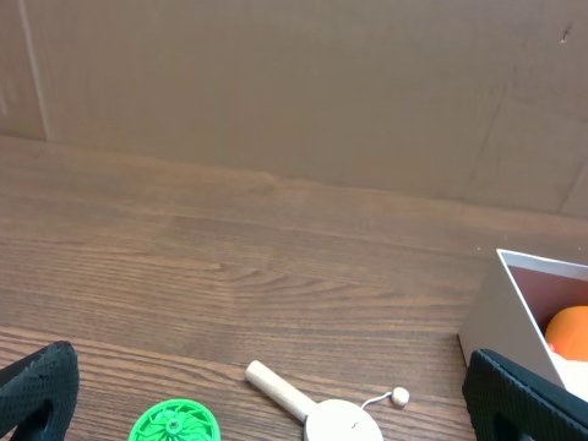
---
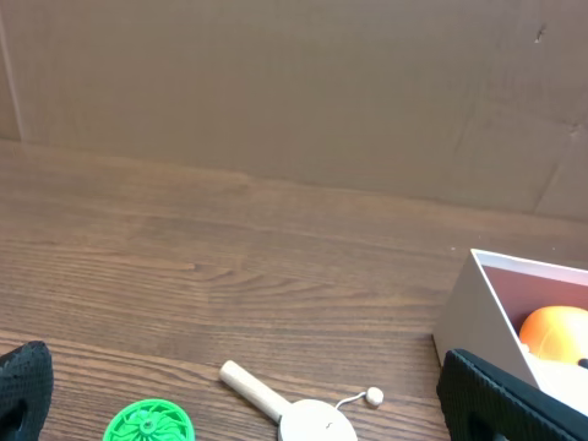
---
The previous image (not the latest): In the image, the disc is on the left.
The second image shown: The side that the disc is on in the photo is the left.
